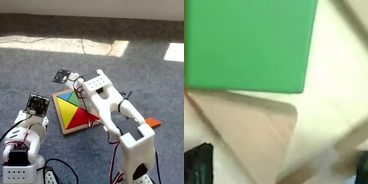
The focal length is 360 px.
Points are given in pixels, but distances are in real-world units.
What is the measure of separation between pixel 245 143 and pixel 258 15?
4.1 centimetres

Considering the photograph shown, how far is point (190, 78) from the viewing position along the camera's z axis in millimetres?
107

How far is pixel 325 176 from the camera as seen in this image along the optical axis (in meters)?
0.128

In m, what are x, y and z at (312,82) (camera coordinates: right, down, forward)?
(0.012, -0.003, 0.118)

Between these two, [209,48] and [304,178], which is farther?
[304,178]

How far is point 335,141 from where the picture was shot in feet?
0.418

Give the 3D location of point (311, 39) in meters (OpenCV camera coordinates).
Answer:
(0.011, -0.016, 0.112)

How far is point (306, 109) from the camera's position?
0.122 meters

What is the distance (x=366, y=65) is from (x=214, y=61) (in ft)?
0.154

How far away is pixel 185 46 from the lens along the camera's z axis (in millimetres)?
103

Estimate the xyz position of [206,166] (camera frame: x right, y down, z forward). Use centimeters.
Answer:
(-2.2, 2.3, 11.3)

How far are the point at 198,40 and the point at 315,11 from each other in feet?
0.111

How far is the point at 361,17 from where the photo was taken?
0.346 feet

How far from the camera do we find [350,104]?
0.399 feet

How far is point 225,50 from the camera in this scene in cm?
10.4

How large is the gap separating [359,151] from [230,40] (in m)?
0.057

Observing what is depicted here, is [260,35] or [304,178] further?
[304,178]

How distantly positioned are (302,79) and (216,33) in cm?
2.9

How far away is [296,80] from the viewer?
0.359 ft

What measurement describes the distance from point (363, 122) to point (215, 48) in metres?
0.056
